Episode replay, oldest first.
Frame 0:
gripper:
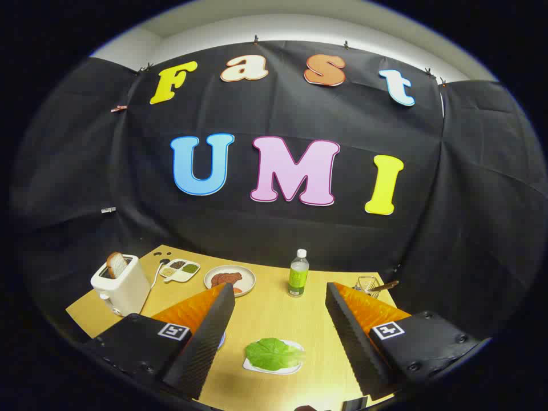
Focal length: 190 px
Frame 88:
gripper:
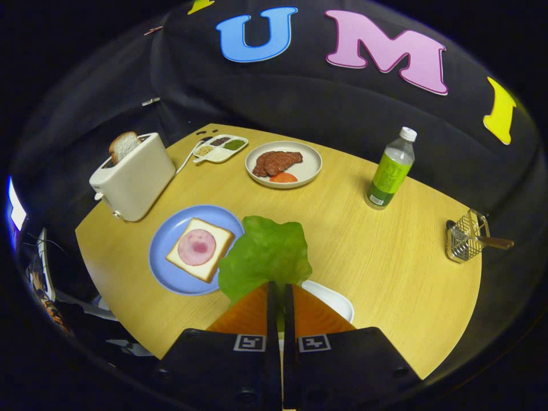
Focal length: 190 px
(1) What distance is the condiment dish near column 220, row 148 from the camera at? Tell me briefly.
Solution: That's 57.1 cm.
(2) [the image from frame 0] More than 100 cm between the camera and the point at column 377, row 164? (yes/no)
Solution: No.
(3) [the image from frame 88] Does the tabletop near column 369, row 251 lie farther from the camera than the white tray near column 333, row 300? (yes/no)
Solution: Yes.
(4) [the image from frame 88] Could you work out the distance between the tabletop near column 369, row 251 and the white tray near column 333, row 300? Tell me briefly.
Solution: Estimated: 13.2 cm.
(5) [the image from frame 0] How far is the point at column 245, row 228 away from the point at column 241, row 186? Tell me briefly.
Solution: approx 21.8 cm
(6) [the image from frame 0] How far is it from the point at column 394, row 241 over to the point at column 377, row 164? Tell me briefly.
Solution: It's about 43.7 cm.
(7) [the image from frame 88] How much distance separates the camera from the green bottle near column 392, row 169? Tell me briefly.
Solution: It's 29.6 cm away.
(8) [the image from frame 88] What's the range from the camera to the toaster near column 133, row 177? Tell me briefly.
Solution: The camera is 34.5 cm from the toaster near column 133, row 177.
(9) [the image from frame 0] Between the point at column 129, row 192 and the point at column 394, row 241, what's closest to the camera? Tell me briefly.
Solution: Looks like the point at column 394, row 241.
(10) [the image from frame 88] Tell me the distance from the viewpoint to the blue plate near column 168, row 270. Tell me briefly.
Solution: Close to 28.7 cm.
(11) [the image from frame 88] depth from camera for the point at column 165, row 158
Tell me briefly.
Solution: The depth is 44.9 cm.
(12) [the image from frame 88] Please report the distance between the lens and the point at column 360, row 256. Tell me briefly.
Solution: Its depth is about 30.3 cm.
